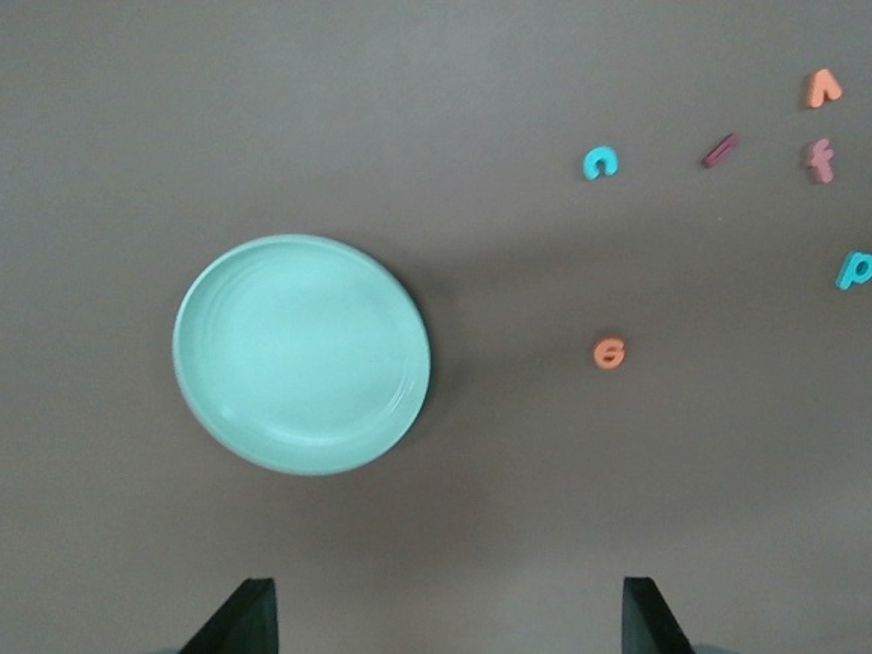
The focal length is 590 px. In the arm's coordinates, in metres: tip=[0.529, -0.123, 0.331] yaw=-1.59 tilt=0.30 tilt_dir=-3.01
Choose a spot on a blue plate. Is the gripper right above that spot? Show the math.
Blue plate: at (299, 348)
Going straight down, the gripper lands at: (454, 291)
Offset right in the picture: about -0.127 m
Offset up in the picture: about -0.040 m
Picture right, in the arm's axes = (cos(yaw), sin(yaw)) = (cos(-1.59), sin(-1.59)) = (-0.019, -1.000)
Picture up, in the arm's axes = (-sin(yaw), cos(yaw)) = (1.000, -0.019)
Move = offset right * picture right + offset up * picture up = -0.127 * (-0.019, -1.000) + (-0.040) * (1.000, -0.019) = (-0.038, 0.128) m
Goal = tip + move = (0.529, -0.123) + (-0.038, 0.128) = (0.491, 0.005) m
Length of the move = sqrt((-0.038)^2 + 0.128^2) = 0.134 m
Lined up (within 0.02 m)? 0.134 >= 0.02, so no
